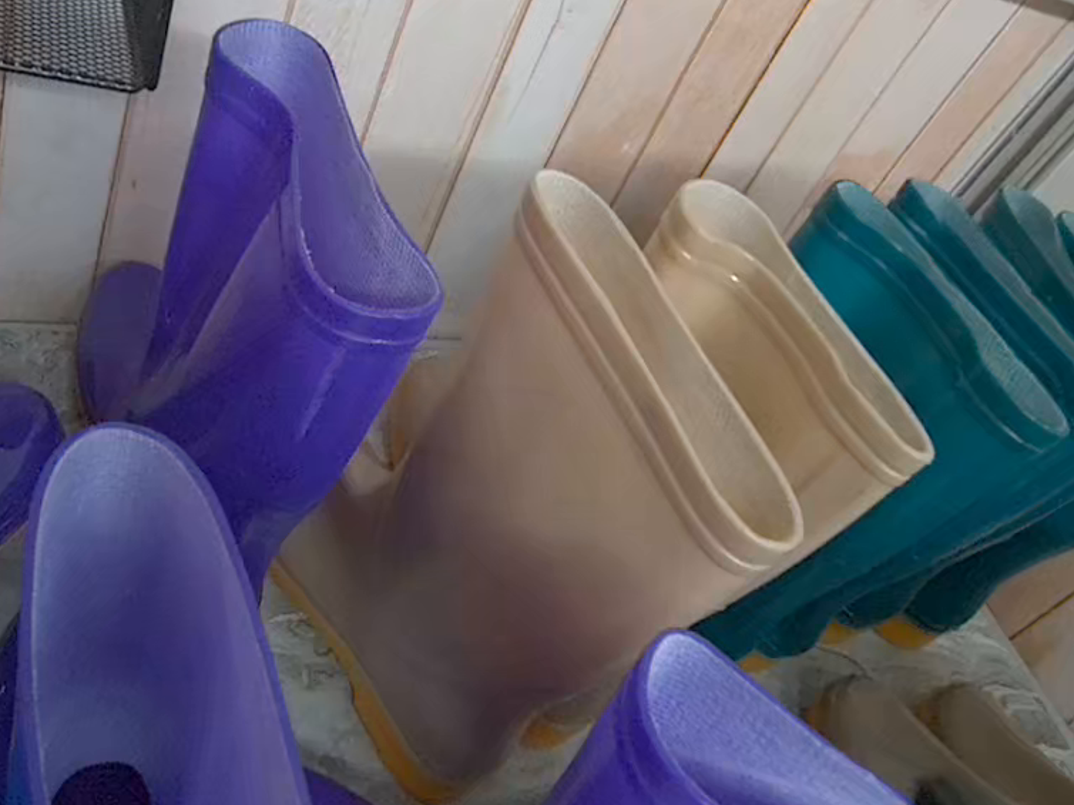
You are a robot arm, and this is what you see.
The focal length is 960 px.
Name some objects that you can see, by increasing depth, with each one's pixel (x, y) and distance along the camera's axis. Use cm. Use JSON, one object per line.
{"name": "purple rubber boot", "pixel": [288, 302], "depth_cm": 31.7}
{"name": "beige rubber boot", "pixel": [584, 486], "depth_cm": 34.2}
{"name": "beige rubber boot", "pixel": [842, 435], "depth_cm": 36.3}

